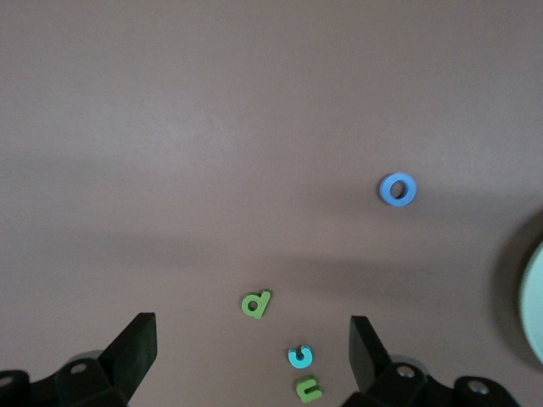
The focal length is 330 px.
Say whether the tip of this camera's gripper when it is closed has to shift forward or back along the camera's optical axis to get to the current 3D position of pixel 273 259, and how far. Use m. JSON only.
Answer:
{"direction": "forward", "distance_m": 0.181}

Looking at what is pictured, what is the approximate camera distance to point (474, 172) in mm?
323

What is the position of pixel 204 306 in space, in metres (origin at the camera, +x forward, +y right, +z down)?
(0.356, -0.076, 0.108)

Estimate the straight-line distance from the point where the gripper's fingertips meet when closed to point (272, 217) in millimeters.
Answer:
183

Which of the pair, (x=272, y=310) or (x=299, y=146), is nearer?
(x=299, y=146)

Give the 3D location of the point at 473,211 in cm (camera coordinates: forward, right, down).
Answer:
(32.8, 20.1, 0.4)

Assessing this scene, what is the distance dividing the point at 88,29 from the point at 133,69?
0.193 ft

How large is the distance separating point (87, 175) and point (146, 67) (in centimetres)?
12.8

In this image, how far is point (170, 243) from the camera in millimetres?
349

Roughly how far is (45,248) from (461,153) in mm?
447

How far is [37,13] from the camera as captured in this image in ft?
1.068

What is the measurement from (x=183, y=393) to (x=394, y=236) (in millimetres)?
291

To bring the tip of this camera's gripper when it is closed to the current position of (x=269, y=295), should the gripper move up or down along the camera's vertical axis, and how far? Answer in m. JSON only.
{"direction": "down", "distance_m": 0.030}

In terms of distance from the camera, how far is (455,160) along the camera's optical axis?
0.323m

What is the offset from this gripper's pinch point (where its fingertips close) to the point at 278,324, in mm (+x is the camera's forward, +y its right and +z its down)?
(190, 15, 64)

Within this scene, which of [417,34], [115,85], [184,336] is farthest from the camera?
[184,336]

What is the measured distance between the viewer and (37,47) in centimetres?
32.9

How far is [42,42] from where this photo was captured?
329 mm

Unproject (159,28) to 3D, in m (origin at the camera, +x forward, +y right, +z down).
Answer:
(0.321, -0.113, -0.176)

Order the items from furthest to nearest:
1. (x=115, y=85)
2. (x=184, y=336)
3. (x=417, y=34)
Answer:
(x=184, y=336), (x=115, y=85), (x=417, y=34)

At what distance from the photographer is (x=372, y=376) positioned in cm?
11.6

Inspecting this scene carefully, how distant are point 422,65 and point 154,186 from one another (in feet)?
0.955

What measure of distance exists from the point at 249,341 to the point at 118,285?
0.155 m

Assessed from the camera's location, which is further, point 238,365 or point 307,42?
point 238,365

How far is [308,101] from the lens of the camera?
12.72 inches

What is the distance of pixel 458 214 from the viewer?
329 mm
